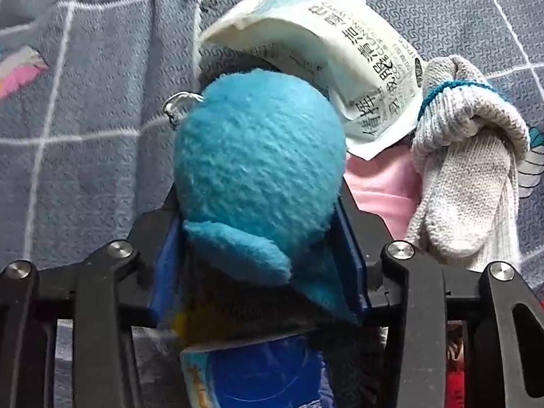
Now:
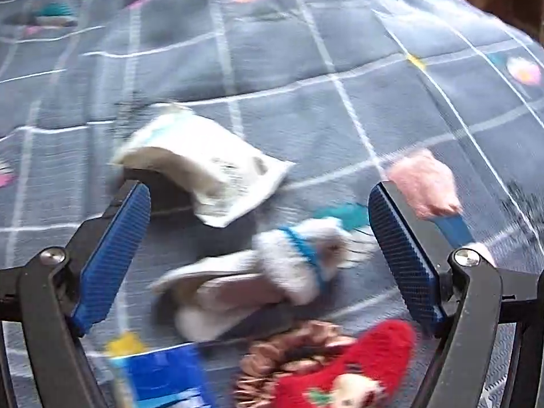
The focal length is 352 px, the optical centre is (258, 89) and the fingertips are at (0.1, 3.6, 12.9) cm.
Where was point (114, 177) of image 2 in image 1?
[193, 61]
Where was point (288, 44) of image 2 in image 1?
out of view
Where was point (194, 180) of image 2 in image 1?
[333, 78]
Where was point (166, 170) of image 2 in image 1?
[282, 59]
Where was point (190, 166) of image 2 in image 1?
[328, 55]
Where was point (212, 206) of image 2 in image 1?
[359, 125]
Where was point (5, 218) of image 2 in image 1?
[32, 125]
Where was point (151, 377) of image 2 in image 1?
[247, 384]
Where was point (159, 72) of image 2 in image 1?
out of view
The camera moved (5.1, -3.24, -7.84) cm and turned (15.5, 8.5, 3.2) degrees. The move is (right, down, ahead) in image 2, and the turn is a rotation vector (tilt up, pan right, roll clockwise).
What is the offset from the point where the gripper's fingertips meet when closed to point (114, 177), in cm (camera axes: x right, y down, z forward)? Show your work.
In image 1: (193, 61)
Lens distortion: too large to triangulate
Depth ~ 26.5 cm
Right of the camera ~ -11.8 cm
Down from the camera ~ 7.2 cm
From the fingertips = (right, down, depth) - fingertips = (-11.8, 7.2, 26.5) - (0.1, 3.6, 12.9) = (-11.9, 3.6, 13.6) cm
Would closing now pinch that exact spot? no
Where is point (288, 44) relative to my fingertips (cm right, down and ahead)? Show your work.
In image 1: out of view, so can't triangulate
Depth ~ 38.0 cm
Right of the camera = (x - centre x) * depth / focal length = (288 - 258) * 38.0 / 352 = 3.2 cm
Down from the camera = (y - centre y) * depth / focal length = (44 - 89) * 38.0 / 352 = -4.9 cm
From the fingertips = (right, down, depth) - fingertips = (3.2, -4.9, 38.0) - (0.1, 3.6, 12.9) = (3.1, -8.5, 25.1) cm
Would closing now pinch that exact spot? no
